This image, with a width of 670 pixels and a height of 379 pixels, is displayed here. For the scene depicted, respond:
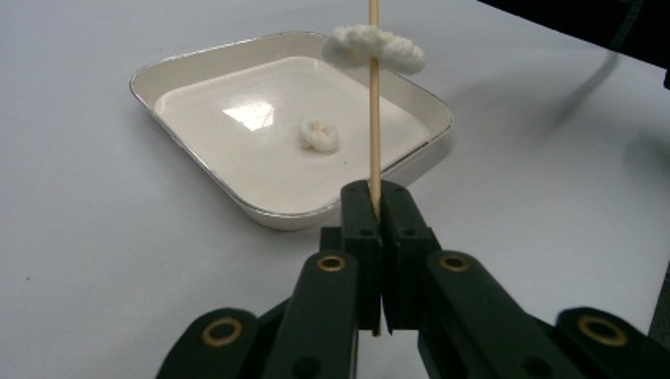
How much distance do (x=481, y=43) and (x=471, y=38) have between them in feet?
0.041

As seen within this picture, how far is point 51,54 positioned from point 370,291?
0.281m

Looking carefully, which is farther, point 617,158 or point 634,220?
point 617,158

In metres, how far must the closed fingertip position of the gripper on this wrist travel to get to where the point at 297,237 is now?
0.051

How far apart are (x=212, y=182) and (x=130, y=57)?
0.469ft

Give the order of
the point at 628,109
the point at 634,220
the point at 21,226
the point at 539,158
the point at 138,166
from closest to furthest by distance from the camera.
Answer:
1. the point at 21,226
2. the point at 138,166
3. the point at 634,220
4. the point at 539,158
5. the point at 628,109

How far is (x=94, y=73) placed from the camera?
0.223m

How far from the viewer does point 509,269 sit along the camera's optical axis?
0.520 ft

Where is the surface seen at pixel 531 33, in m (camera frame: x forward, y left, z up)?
(0.404, -0.233, 0.185)

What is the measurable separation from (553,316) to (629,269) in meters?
0.061

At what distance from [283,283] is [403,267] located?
8.3 cm

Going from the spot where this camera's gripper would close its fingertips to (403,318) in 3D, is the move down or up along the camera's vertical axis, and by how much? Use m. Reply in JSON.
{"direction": "down", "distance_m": 0.018}

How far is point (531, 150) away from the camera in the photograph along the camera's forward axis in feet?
0.754

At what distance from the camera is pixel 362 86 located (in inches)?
10.02

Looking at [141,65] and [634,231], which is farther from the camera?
[141,65]

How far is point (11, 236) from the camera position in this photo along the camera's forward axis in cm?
13.6

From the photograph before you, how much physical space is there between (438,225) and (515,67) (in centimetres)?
23.9

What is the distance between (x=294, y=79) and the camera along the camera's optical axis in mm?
247

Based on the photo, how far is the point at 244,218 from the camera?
15.8 cm

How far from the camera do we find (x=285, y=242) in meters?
0.152

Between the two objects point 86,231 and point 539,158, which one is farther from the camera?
point 539,158

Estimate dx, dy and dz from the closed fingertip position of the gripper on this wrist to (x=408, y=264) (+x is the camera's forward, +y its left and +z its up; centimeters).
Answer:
(-4.8, -0.4, -0.7)

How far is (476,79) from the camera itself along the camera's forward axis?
29.7cm

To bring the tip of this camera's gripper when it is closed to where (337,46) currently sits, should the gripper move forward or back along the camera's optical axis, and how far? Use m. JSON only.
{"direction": "back", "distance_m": 0.030}

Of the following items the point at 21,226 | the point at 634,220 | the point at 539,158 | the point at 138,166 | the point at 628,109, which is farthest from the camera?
the point at 628,109

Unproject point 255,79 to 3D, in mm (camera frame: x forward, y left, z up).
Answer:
(240, 56, 77)

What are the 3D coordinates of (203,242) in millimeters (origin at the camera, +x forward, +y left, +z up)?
(146, 57, -22)
